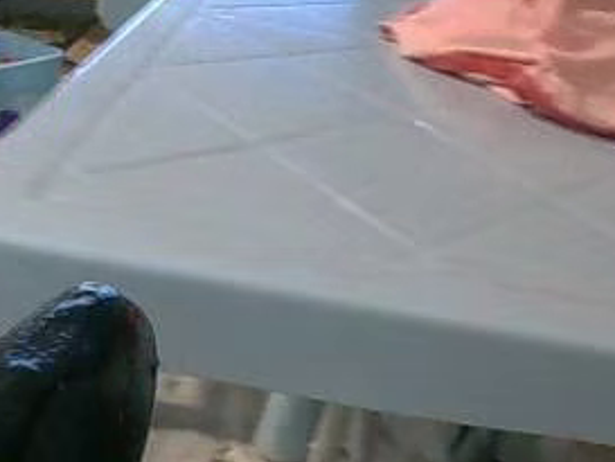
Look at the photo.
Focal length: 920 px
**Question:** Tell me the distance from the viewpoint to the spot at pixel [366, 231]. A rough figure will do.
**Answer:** 34 cm

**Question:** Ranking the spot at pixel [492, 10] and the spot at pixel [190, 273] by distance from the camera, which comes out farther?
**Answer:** The spot at pixel [492, 10]

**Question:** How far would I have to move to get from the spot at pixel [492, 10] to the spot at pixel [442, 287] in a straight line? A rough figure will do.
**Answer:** 35 cm

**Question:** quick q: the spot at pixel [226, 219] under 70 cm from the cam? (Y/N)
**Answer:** Y

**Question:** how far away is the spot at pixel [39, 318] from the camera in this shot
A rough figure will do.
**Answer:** 9 cm

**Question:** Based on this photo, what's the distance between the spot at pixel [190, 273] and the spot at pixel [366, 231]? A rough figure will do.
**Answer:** 8 cm

